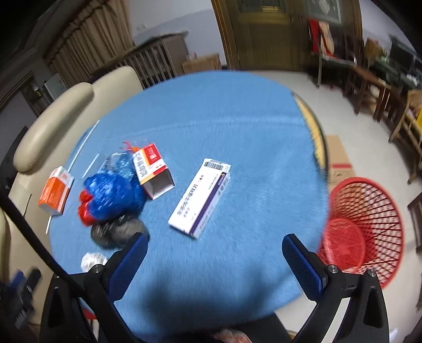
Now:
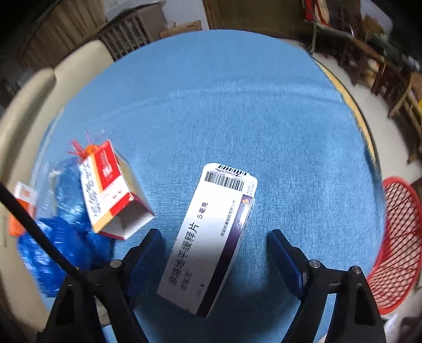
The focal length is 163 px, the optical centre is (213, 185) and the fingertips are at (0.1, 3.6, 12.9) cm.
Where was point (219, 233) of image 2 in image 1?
[208, 188]
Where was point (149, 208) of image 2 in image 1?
[172, 181]
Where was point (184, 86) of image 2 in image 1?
[199, 115]
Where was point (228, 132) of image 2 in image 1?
[221, 145]
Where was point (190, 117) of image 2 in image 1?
[200, 136]
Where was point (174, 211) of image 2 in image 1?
[186, 184]
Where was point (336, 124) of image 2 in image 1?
[293, 138]
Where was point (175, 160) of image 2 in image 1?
[189, 160]
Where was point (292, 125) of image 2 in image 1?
[260, 141]
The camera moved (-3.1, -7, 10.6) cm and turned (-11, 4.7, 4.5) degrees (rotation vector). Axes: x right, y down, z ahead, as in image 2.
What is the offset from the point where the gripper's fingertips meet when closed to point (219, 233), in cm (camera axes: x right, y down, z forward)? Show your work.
Match in image 1: (208, 188)
Lens distortion: small
With the camera's turn undone = (208, 188) rotated by (11, -4.7, -4.5) degrees = (193, 157)
Parallax in y = 157 - 233 = -76 px
Pixels from centre = 157 - 185 = -28 px
Depth = (focal length × move down - pixels from centre × move ahead) / parallax = (163 × (-7) - (-28) × 10.6) / (-76) = (-1141 - (-296.8)) / (-76) = -844.2 / (-76) = 11.1 cm
Right of the camera = (x - centre x) × depth / focal length = (219 - 213) × 11.1 / 163 = 0.4 cm
Down from the camera = (y - centre y) × depth / focal length = (233 - 185) × 11.1 / 163 = 3.3 cm
From the fingertips = (right, down, depth) - fingertips = (0.4, 3.3, 11.1) - (0.1, 3.6, 12.9) = (0.3, -0.3, -1.8) cm
Between the fingers? yes
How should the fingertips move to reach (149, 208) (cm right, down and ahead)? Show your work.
Match in image 1: (172, 181)
Lens distortion: small
With the camera's turn undone = (172, 181) rotated by (11, -4.7, -4.5) degrees = (155, 153)
Parallax in y = 153 - 208 = -55 px
Pixels from centre = 153 - 185 = -32 px
Depth = (focal length × move down - pixels from centre × move ahead) / parallax = (163 × (-7) - (-32) × 10.6) / (-55) = (-1141 - (-339.2)) / (-55) = -801.8 / (-55) = 14.6 cm
Right of the camera ≈ -6.1 cm
Down from the camera ≈ 2.2 cm
From the fingertips = (right, down, depth) - fingertips = (-6.1, 2.2, 14.6) - (0.1, 3.6, 12.9) = (-6.2, -1.4, 1.7) cm
Between the fingers? no
